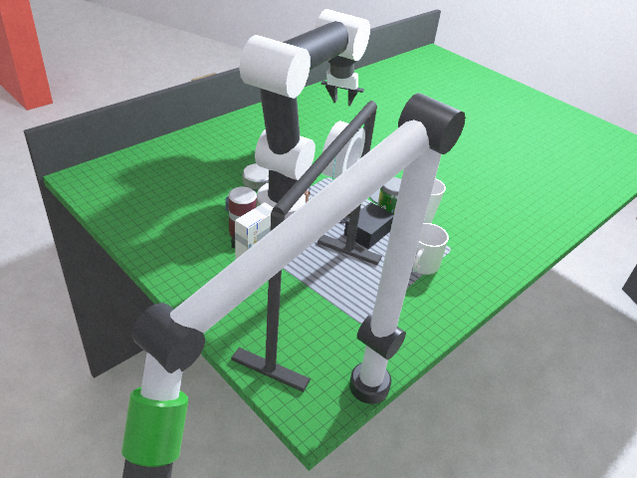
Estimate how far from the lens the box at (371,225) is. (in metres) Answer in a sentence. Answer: It's roughly 1.45 metres from the lens.
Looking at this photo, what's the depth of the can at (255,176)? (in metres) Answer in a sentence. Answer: I'd say 1.59 metres.
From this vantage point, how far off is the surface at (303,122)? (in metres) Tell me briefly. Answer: Roughly 1.90 metres from the viewpoint.
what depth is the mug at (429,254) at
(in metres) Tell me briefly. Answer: 1.36 metres or so.
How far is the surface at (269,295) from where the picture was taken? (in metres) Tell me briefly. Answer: Looks like 1.01 metres.
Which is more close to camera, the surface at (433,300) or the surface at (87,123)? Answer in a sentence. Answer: Pretty sure it's the surface at (433,300).
